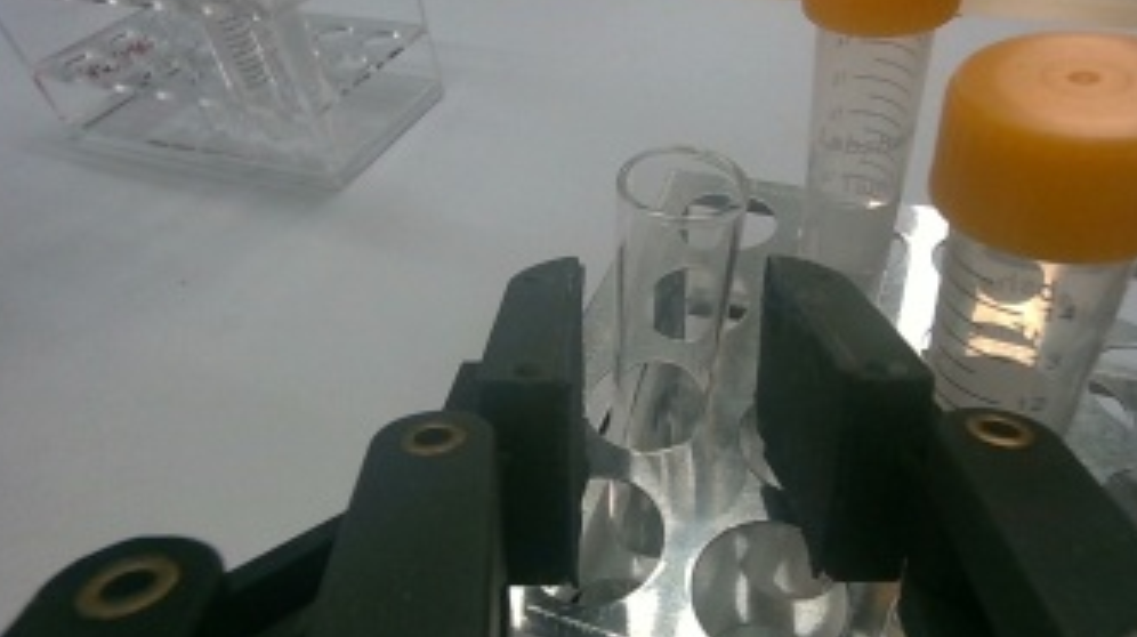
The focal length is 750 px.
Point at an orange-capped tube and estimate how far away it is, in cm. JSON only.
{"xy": [1087, 114], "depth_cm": 5.6}
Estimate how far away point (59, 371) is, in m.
0.231
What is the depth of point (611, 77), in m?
0.345
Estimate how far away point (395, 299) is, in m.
0.244
